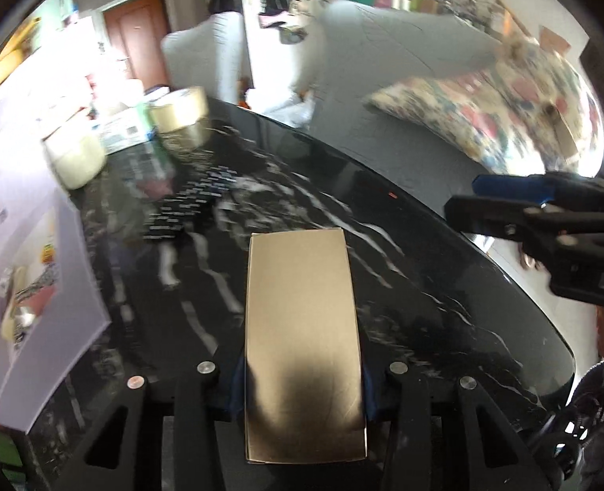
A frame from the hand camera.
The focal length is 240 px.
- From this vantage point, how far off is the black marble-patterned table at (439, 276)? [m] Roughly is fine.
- 0.16 m
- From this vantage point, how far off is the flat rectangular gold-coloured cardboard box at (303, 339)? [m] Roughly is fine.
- 0.09 m
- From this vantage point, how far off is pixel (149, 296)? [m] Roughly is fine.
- 0.16 m
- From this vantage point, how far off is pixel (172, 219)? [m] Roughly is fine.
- 0.21 m
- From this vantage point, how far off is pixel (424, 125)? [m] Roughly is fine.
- 0.25 m
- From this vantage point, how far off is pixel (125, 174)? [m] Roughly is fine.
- 0.27 m
